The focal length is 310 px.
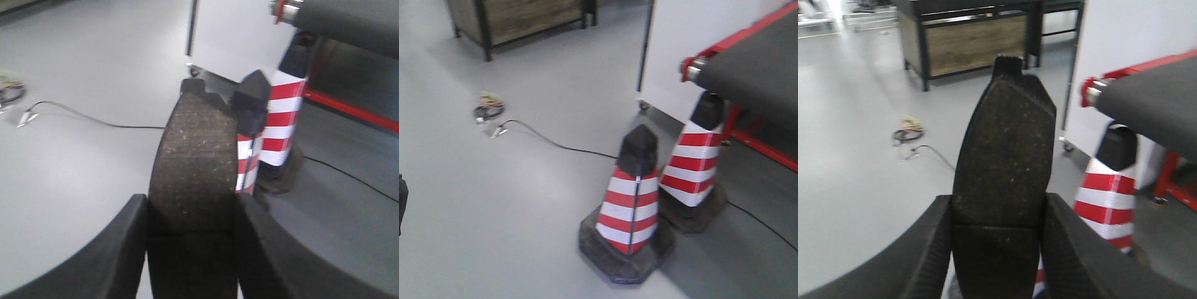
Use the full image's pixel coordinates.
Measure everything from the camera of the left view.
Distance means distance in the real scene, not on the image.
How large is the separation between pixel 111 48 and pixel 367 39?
1.66 meters

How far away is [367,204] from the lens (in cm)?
141.2

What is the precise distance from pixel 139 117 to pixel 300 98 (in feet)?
2.77

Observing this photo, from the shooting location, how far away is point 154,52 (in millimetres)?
2125

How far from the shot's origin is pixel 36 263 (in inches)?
42.55

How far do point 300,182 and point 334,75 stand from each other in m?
0.98

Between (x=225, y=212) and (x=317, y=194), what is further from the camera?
(x=317, y=194)

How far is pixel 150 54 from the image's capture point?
210.0 centimetres

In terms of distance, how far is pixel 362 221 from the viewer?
1350 millimetres

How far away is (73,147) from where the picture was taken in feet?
4.79

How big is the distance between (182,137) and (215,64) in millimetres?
1745

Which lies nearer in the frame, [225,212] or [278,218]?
[225,212]

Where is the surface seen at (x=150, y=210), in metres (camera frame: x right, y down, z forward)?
(-0.020, 0.025, 0.126)

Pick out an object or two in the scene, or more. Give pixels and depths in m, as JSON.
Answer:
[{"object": "conveyor", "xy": [350, 21], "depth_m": 0.909}]

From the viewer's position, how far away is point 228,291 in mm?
128

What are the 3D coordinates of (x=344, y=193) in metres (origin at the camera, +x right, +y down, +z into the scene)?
(0.656, 0.200, 1.440)

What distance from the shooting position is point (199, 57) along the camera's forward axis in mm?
1830

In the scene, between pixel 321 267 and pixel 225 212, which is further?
pixel 225 212
